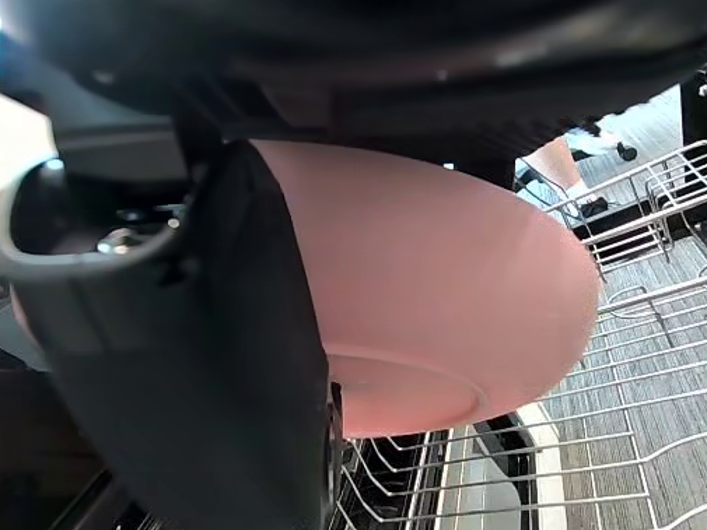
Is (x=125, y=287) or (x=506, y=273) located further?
(x=506, y=273)

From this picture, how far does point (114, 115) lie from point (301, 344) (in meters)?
0.04

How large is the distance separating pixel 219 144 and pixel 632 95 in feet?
0.17

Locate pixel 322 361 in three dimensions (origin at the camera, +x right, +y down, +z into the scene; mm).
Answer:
(-6, 18, 77)

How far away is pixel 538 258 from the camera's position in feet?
0.30

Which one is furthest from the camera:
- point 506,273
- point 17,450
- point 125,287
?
point 17,450

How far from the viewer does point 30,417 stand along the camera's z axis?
0.665 feet

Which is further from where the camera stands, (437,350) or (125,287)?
(437,350)

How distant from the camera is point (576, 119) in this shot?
0.06 metres

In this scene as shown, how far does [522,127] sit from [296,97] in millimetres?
35

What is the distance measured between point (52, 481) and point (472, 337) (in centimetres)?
20.8

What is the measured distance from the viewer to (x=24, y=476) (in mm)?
192

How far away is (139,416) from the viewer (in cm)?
5.3

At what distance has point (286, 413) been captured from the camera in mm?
63

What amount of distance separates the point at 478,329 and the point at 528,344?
17 mm

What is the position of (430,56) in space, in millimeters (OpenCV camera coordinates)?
(8, -22, 45)

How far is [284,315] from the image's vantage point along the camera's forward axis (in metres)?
0.06

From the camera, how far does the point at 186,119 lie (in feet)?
0.16

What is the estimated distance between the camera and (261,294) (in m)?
0.06

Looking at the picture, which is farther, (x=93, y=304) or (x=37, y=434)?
(x=37, y=434)

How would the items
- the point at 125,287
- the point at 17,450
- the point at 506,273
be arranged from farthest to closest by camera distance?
1. the point at 17,450
2. the point at 506,273
3. the point at 125,287

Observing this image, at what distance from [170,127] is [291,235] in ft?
0.08

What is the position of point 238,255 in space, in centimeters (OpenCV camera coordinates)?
(-1.4, -0.1, 5.3)
